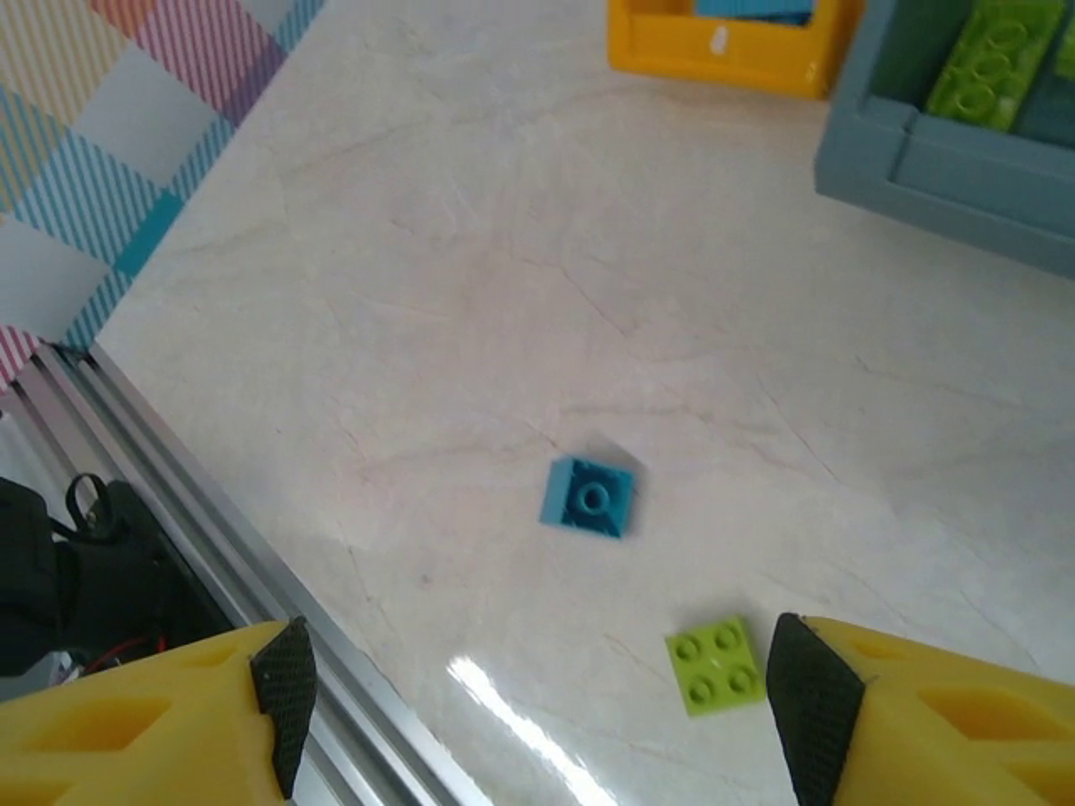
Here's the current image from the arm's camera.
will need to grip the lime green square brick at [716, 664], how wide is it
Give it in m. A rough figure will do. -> Best guess: 0.03 meters.
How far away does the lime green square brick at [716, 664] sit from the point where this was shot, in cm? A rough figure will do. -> Depth: 26 centimeters.
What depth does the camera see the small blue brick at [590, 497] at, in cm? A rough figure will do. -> Approximately 31 centimeters.
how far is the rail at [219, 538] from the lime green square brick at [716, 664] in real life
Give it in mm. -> Around 320 millimeters.
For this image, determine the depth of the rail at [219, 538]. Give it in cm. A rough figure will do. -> Depth: 42 centimeters.
